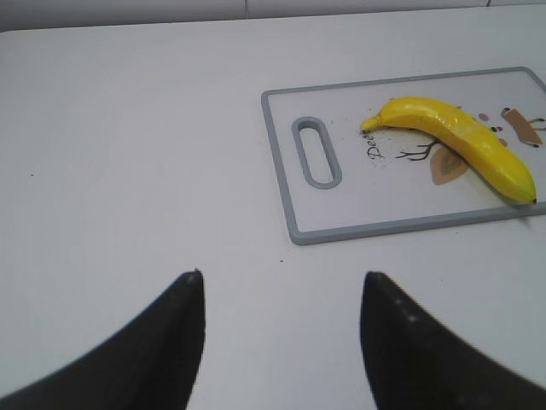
What's the left-right separation from the fingertips to the slot handle seen at <315, 153>?
41 mm right
Report fingertip-to-board seen at <341, 222> range.
292 mm
How far forward along the tool axis does the slot handle seen at <315, 153> sit relative to the gripper's fingertips?
353 mm
